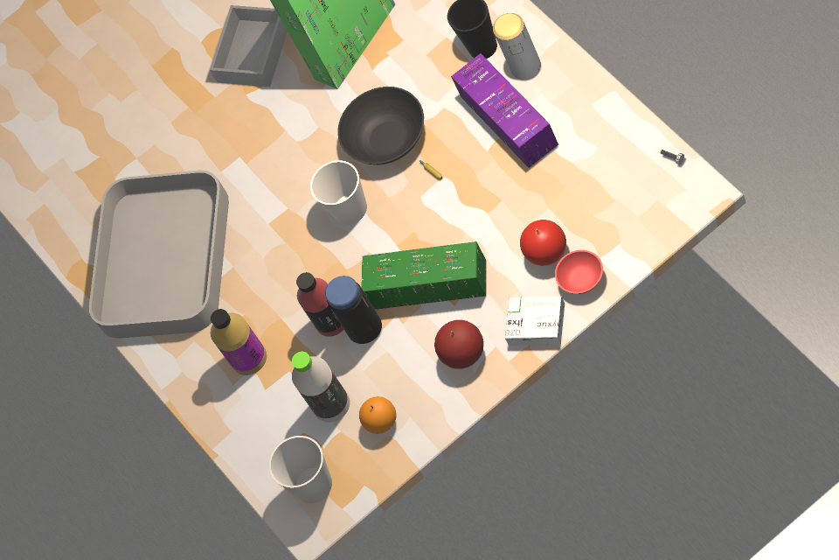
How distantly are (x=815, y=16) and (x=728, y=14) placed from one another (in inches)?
6.91

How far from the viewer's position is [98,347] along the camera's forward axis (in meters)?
5.419

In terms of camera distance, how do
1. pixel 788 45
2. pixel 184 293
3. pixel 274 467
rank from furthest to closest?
pixel 788 45, pixel 184 293, pixel 274 467

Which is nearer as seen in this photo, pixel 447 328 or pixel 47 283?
pixel 447 328

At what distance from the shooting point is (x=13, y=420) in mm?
5392

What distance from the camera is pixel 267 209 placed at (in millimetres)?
4625

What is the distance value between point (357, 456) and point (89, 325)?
1.249 meters

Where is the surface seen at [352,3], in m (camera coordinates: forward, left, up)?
(4.636, 0.115, 0.474)

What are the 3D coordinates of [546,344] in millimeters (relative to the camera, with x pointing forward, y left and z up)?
(4354, -205, -103)

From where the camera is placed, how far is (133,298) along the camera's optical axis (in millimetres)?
4610

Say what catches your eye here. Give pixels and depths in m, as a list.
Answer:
- jar (353,310): 4.347 m
- can (516,45): 4.515 m

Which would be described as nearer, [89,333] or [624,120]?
[624,120]

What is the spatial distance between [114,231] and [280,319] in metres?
0.374

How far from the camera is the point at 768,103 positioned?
5265mm

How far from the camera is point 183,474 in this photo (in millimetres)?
5228

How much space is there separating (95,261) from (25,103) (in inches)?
16.48

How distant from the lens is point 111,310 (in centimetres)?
461.1

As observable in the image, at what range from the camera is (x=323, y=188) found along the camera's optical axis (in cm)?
454.9
